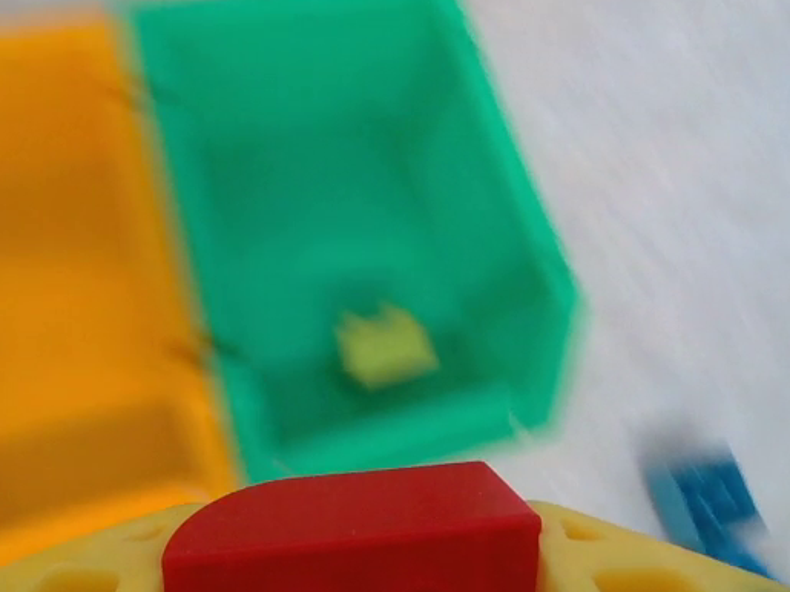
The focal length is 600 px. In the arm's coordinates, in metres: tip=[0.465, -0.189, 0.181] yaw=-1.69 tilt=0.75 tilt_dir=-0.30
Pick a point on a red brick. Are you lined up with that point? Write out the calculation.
Red brick: at (352, 569)
Spot straight below the gripper: (358, 538)
Error right in the image ≈ -0.005 m
Error up in the image ≈ -0.001 m
Image right, in the arm's axes = (cos(yaw), sin(yaw)) = (cos(-1.69), sin(-1.69)) = (-0.119, -0.993)
Image up, in the arm's axes = (-sin(yaw), cos(yaw)) = (0.993, -0.119)
Move = error right · image right + error up · image up = -0.005 · (-0.119, -0.993) + (-0.001) · (0.993, -0.119) = (0.000, 0.005) m
Goal = tip + move = (0.465, -0.189) + (0.000, 0.005) = (0.465, -0.184) m
Distance to move = √(0.000² + 0.005²) = 0.005 m
Lined up (within 0.02 m)? 0.005 < 0.02, so yes
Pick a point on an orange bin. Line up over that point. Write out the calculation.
Orange bin: at (9, 247)
Spot straight below the gripper: (358, 538)
Error right in the image ≈ -0.120 m
Error up in the image ≈ 0.104 m
Image right, in the arm's axes = (cos(yaw), sin(yaw)) = (cos(-1.69), sin(-1.69)) = (-0.119, -0.993)
Image up, in the arm's axes = (-sin(yaw), cos(yaw)) = (0.993, -0.119)
Move = error right · image right + error up · image up = -0.120 · (-0.119, -0.993) + 0.104 · (0.993, -0.119) = (0.118, 0.107) m
Goal = tip + move = (0.465, -0.189) + (0.118, 0.107) = (0.583, -0.082) m
Distance to move = √(0.118² + 0.107²) = 0.159 m
Lined up to begin with (within 0.02 m)? 0.159 ≥ 0.02, so no
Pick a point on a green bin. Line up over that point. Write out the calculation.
Green bin: at (332, 155)
Spot straight below the gripper: (358, 538)
Error right in the image ≈ 0.015 m, after correcting for the viewing angle (in raw pixels, the point is left of the landing spot)
Error up in the image ≈ 0.156 m
Image right, in the arm's axes = (cos(yaw), sin(yaw)) = (cos(-1.69), sin(-1.69)) = (-0.119, -0.993)
Image up, in the arm's axes = (-sin(yaw), cos(yaw)) = (0.993, -0.119)
Move = error right · image right + error up · image up = 0.015 · (-0.119, -0.993) + 0.156 · (0.993, -0.119) = (0.153, -0.033) m
Goal = tip + move = (0.465, -0.189) + (0.153, -0.033) = (0.618, -0.222) m
Distance to move = √(0.153² + (-0.033)²) = 0.157 m
Lined up to begin with (within 0.02 m)? 0.157 ≥ 0.02, so no
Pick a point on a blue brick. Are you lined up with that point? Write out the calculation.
Blue brick: at (707, 500)
Spot straight below the gripper: (358, 538)
Error right in the image ≈ 0.170 m
Error up in the image ≈ -0.001 m
Image right, in the arm's axes = (cos(yaw), sin(yaw)) = (cos(-1.69), sin(-1.69)) = (-0.119, -0.993)
Image up, in the arm's axes = (-sin(yaw), cos(yaw)) = (0.993, -0.119)
Move = error right · image right + error up · image up = 0.170 · (-0.119, -0.993) + (-0.001) · (0.993, -0.119) = (-0.021, -0.169) m
Goal = tip + move = (0.465, -0.189) + (-0.021, -0.169) = (0.444, -0.358) m
Distance to move = √((-0.021)² + (-0.169)²) = 0.170 m
Lined up (within 0.02 m)? 0.170 ≥ 0.02, so no
